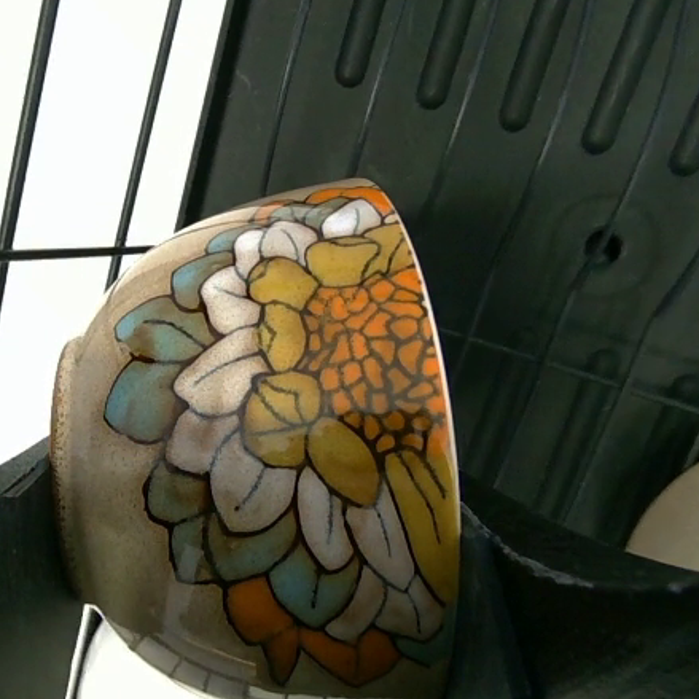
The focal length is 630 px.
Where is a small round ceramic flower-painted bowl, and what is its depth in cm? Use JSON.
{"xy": [253, 465], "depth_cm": 8.8}
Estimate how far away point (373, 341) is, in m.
0.091
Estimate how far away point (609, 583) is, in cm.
5.5
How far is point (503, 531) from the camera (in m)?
0.084
